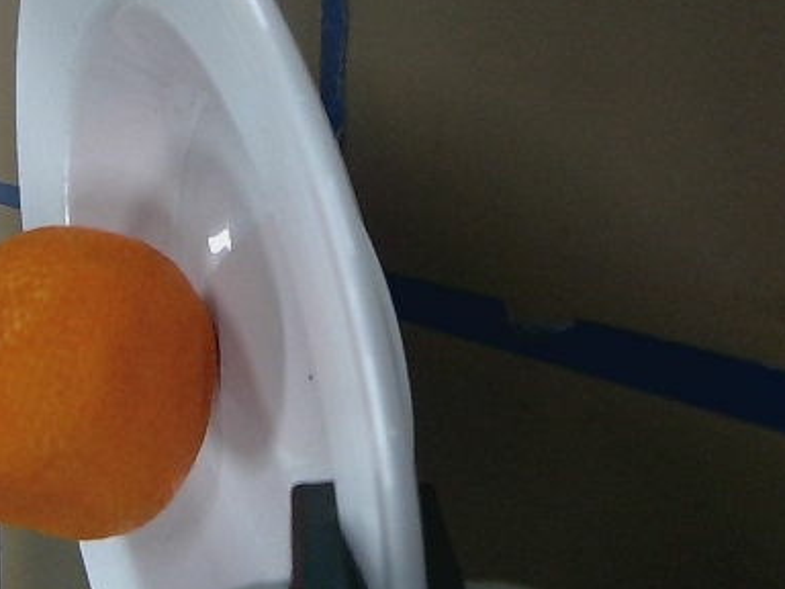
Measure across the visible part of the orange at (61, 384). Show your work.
Actual size ≈ 6.7 cm
Opposite edges: (16, 524), (112, 233)
Apparent size = sqrt((112 - 16)^2 + (524 - 233)^2) = 306 px
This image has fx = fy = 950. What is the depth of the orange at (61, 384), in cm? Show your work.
Distance from the camera = focal length * actual size / apparent size = 950 * 6.7 / 306 = 20.8 cm
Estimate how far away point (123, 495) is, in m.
0.204
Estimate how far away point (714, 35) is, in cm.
14.3
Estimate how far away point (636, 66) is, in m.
0.153
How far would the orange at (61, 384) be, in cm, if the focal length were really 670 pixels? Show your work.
Distance from the camera = focal length * actual size / apparent size = 670 * 6.7 / 306 = 14.7 cm
